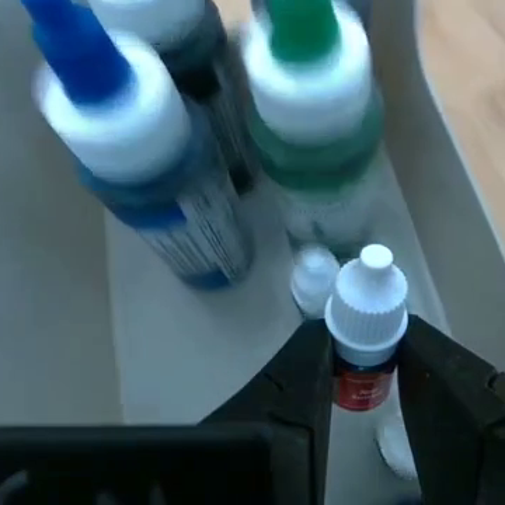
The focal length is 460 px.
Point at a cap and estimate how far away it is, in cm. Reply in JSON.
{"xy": [365, 306], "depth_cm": 8.5}
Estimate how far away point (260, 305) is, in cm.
17.4
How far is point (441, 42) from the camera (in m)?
0.22
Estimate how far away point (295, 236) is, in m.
0.15
